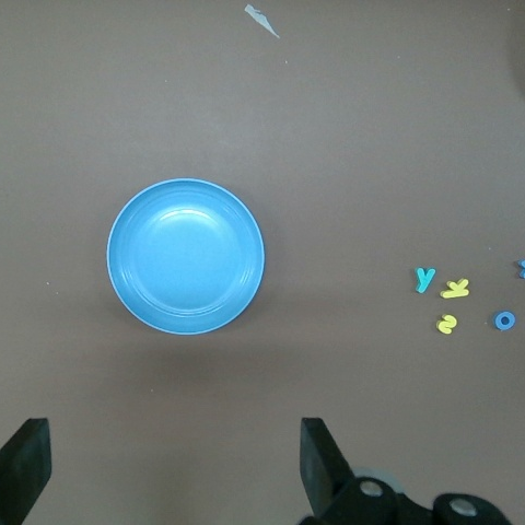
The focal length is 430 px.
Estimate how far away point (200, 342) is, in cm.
57.1
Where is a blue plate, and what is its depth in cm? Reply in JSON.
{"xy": [184, 243], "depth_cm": 54.7}
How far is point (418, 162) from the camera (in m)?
0.530
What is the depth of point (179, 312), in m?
0.553
